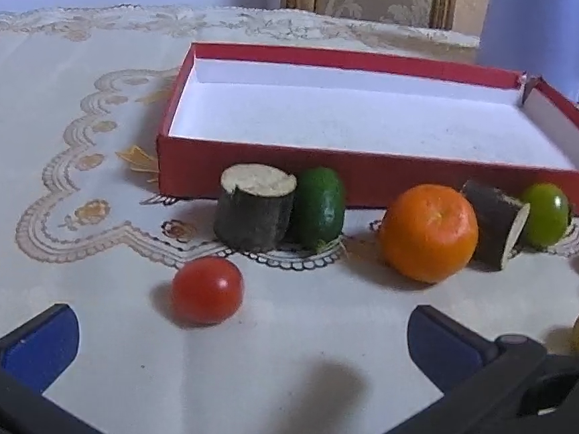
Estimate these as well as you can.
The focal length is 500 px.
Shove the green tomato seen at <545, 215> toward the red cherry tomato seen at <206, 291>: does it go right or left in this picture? left
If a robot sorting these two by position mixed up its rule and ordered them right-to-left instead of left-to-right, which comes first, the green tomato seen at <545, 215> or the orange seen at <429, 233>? the green tomato
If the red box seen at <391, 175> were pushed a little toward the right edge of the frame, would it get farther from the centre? yes
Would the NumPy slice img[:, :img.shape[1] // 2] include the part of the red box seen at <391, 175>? no
